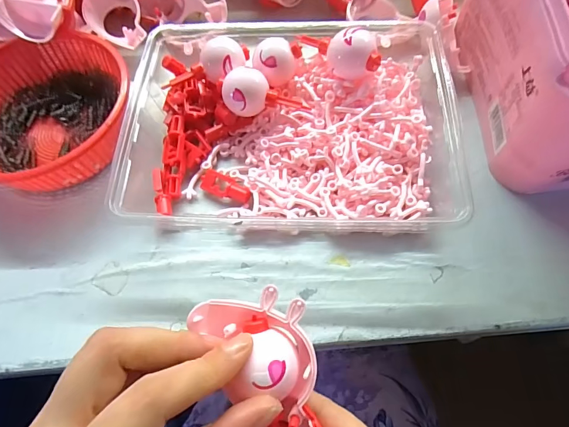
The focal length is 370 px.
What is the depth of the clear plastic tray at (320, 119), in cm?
27.0
